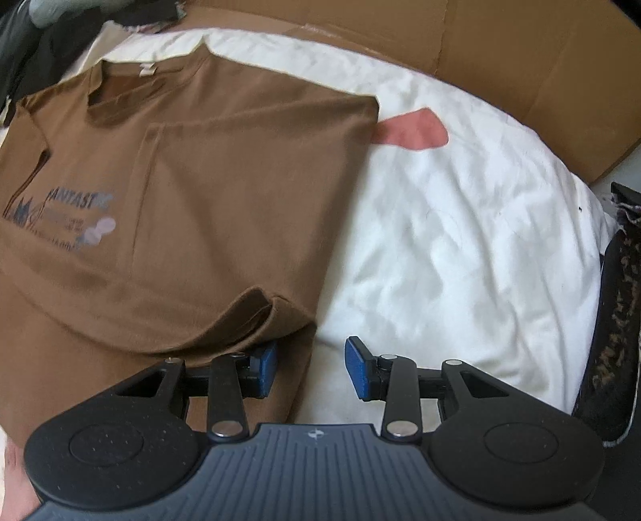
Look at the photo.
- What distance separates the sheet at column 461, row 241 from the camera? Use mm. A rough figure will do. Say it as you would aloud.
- One hundred ninety-one millimetres
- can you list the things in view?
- brown shirt, white cloth, cardboard, dark patterned fabric, gripper
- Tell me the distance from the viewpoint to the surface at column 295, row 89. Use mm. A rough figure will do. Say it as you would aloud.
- Two hundred twenty-four millimetres
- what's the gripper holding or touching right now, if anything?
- looks like part of the brown shirt
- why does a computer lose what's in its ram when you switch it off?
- ordinary ram needs constant power to keep its data, so it's wiped when the power goes.
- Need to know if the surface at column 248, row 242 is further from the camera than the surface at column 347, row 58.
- No
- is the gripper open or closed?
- it's open, with a gap between its two fingers.
